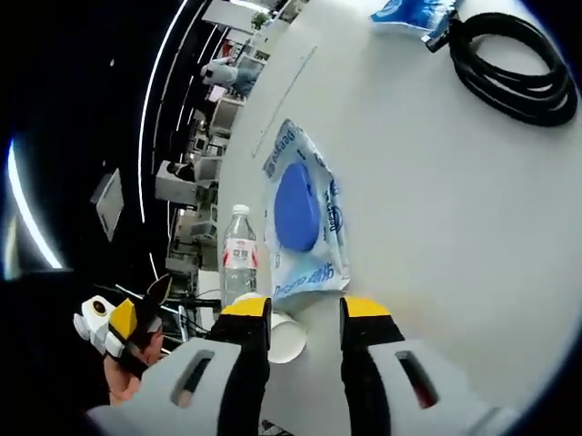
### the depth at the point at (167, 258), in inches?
175.2 inches

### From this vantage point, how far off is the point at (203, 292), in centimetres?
169.8 centimetres

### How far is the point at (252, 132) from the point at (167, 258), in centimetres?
565.8 centimetres

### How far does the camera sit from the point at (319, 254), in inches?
6.5 inches

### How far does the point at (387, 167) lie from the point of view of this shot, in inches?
5.0 inches

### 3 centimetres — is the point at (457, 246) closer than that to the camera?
no

